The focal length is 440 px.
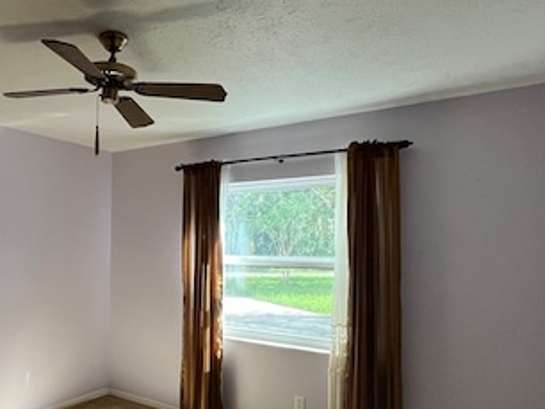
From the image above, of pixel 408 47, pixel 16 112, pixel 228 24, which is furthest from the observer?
pixel 16 112

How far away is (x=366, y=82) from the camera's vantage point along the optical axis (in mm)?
2891

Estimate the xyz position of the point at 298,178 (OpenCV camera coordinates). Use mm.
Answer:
(144, -184, 3612)

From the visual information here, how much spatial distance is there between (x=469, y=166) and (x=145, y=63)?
6.86ft

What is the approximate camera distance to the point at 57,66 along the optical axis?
2262 mm

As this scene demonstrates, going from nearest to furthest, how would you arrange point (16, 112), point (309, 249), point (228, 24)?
1. point (228, 24)
2. point (16, 112)
3. point (309, 249)

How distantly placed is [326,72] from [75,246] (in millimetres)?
2710

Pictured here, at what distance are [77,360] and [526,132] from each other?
152 inches

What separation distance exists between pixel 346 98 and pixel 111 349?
318 centimetres

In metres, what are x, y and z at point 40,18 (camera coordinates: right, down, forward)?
(-1.00, -0.80, 1.79)

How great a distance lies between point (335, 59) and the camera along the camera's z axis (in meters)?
2.51

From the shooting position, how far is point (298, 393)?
3.40 meters

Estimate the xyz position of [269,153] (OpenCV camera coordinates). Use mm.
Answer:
(-75, -393, 3712)

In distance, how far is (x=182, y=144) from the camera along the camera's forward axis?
402 centimetres

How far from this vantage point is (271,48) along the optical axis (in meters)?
2.32

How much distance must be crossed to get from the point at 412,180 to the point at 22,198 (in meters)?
3.00

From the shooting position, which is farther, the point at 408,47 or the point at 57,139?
the point at 57,139

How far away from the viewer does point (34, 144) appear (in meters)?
3.54

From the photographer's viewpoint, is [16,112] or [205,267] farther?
[205,267]

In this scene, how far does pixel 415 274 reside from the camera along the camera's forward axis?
10.5 feet

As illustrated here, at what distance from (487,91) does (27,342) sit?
12.5ft

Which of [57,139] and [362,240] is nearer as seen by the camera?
[362,240]

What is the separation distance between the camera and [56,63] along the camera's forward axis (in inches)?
87.1
